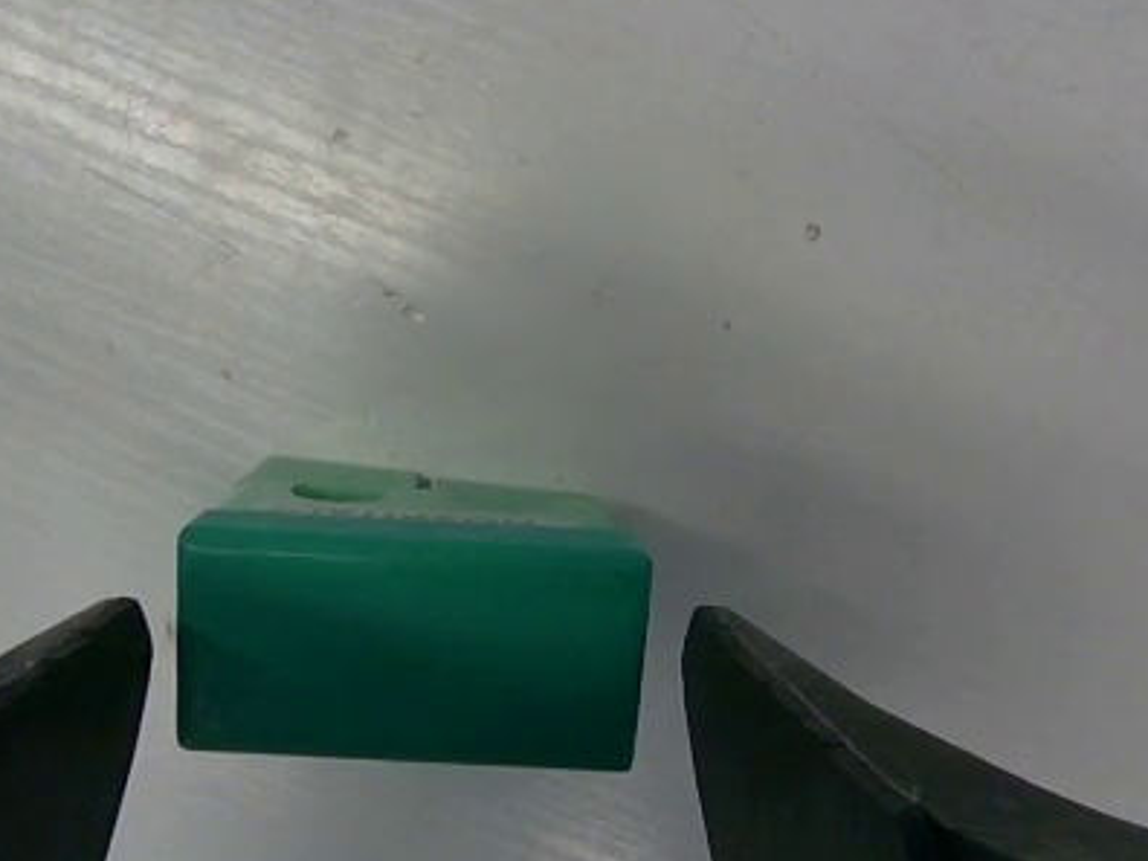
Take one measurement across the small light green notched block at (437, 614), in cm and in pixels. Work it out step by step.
True span ≈ 5.9 cm
Opposite edges: (182, 601), (645, 625)
Span in pixels = √((645 - 182)² + (625 - 601)²) = 464 px
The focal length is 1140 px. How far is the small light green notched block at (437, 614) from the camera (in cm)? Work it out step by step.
Distance from the camera = focal length · true span / span in pixels = 1140 · 5.9 / 464 = 14.5 cm
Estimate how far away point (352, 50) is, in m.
0.202
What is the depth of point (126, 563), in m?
0.218
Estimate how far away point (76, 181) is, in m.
0.206
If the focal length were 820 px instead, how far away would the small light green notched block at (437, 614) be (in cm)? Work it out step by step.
Distance from the camera = focal length · true span / span in pixels = 820 · 5.9 / 464 = 10.4 cm
